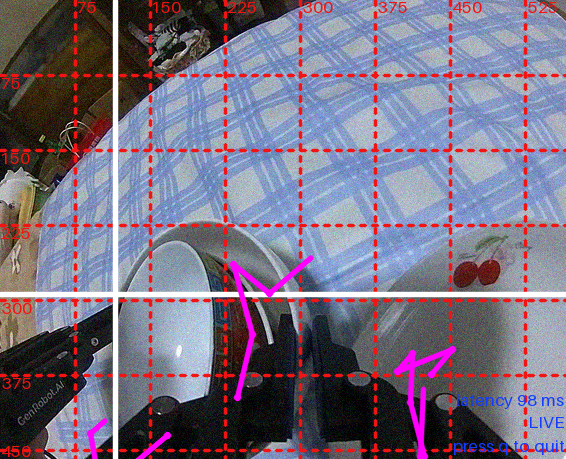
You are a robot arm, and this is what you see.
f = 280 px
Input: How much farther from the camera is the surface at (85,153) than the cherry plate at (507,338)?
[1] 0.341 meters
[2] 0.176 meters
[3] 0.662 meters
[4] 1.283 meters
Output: 3
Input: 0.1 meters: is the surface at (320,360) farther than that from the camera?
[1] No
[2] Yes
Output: 1
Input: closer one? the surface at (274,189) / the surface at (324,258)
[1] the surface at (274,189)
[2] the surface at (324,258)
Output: 2
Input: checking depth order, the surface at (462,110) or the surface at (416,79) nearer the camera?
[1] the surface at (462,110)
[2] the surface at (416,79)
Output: 1
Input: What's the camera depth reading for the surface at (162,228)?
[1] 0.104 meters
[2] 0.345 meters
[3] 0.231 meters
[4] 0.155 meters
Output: 3
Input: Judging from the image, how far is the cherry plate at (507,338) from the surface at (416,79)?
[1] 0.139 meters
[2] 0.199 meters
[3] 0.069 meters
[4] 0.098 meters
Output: 2
